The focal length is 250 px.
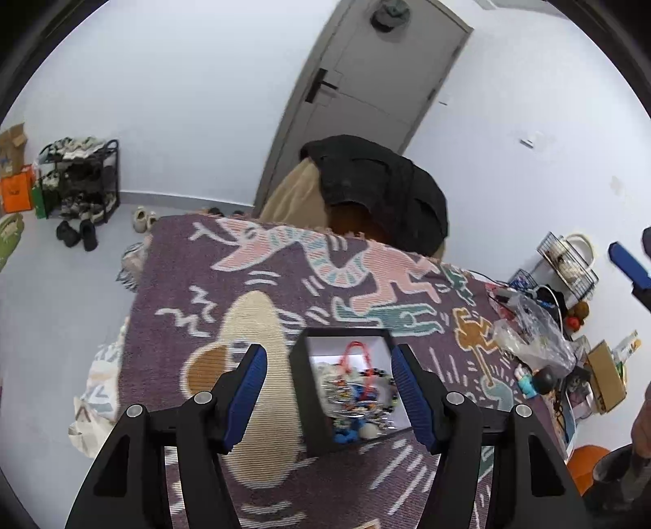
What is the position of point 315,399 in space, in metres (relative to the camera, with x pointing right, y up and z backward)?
(-0.010, -0.096, -0.191)

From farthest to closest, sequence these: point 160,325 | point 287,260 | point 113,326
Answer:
point 113,326
point 287,260
point 160,325

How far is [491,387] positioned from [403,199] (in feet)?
1.707

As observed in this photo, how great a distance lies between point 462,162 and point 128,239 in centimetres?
197.3

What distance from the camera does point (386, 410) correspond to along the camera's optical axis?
0.222m

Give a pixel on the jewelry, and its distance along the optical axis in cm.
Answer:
[358, 391], 22.3 cm

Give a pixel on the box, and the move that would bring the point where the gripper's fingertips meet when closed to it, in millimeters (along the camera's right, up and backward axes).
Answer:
(303, 391), offset (-22, -65, -85)

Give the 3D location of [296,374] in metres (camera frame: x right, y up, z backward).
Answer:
(-0.032, -0.090, -0.237)

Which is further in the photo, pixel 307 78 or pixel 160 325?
pixel 307 78

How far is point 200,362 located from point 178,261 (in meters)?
0.141

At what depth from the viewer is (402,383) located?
100mm

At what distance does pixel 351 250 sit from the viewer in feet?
1.437

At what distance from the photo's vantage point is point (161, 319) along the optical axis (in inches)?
8.78

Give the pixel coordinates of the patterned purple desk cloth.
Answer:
(204, 285)

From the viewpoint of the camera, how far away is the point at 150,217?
119.7 cm

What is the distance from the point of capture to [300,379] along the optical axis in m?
0.223

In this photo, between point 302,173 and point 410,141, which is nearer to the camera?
point 302,173

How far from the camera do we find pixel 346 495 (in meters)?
0.174

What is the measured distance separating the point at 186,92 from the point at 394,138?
138.8 centimetres

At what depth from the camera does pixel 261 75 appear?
1.001 metres

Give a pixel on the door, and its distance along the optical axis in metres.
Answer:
(379,102), 1.276 metres
